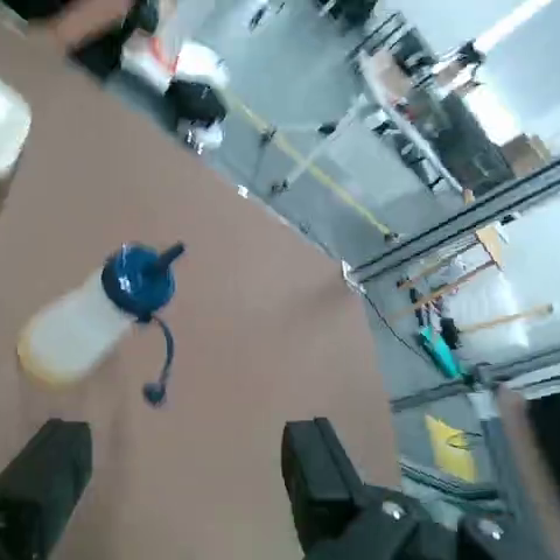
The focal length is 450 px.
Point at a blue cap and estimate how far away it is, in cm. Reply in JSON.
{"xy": [138, 280], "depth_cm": 31.9}
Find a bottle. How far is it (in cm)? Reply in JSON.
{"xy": [76, 331], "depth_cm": 35.8}
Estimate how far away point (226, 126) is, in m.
2.680
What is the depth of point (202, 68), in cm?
259.5
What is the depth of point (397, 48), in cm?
229.0
